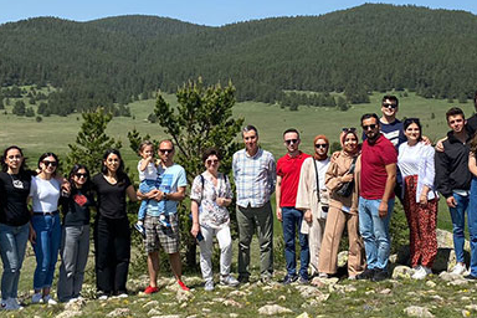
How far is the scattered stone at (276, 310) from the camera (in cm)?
776.8
